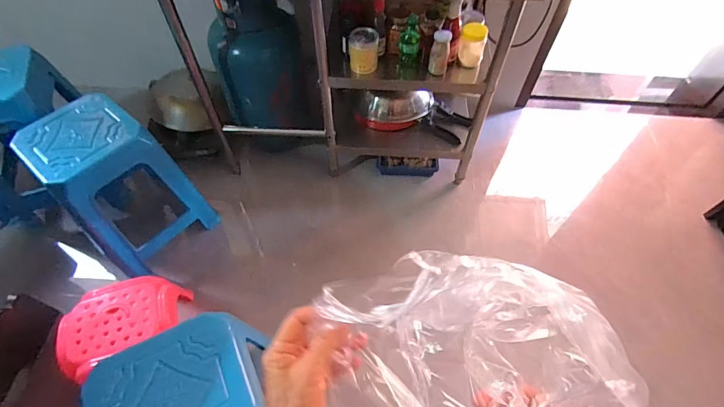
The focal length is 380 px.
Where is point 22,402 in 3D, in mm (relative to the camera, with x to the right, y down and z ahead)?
(-1020, 596, 1154)

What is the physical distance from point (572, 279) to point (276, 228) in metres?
1.108

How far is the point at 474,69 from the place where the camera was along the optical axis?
3.833 feet

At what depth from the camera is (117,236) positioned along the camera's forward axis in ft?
3.842

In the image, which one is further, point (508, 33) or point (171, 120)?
point (171, 120)

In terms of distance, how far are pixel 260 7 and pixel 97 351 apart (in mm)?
1127

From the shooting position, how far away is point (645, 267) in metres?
1.258

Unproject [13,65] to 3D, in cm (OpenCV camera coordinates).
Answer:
(-108.8, -43.0, 120.2)

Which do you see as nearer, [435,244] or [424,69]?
[424,69]

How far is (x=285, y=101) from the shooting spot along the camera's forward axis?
146.4 cm

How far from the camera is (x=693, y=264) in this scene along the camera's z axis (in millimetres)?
1249

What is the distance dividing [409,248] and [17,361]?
4.369 ft

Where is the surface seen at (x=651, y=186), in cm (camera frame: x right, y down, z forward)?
(114.7, -6.5, 152.2)

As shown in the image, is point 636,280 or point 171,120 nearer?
point 636,280

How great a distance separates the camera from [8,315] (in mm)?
1108

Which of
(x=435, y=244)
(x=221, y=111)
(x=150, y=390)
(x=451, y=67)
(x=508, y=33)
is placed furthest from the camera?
(x=435, y=244)

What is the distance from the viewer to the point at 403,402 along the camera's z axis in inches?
12.99

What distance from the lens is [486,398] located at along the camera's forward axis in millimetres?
331

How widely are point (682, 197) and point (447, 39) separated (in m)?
1.149

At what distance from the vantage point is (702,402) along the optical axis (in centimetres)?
111.9

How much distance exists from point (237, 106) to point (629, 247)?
1462 mm

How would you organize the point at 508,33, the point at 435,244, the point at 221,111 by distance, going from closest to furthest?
the point at 508,33 < the point at 221,111 < the point at 435,244

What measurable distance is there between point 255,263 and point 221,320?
75.3cm
